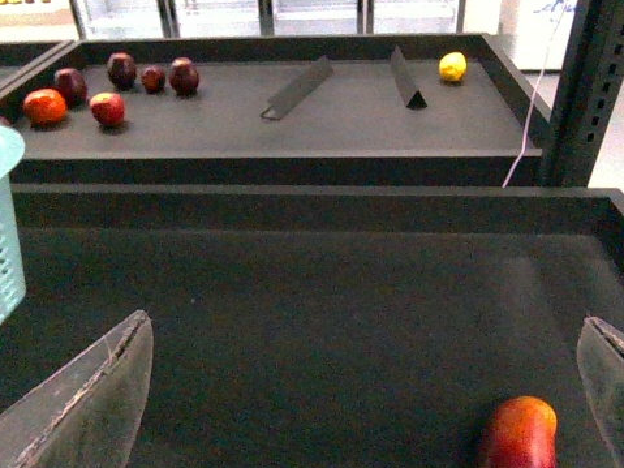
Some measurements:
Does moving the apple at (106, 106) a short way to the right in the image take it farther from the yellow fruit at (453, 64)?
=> no
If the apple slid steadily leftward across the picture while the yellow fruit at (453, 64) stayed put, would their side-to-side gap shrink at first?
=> no
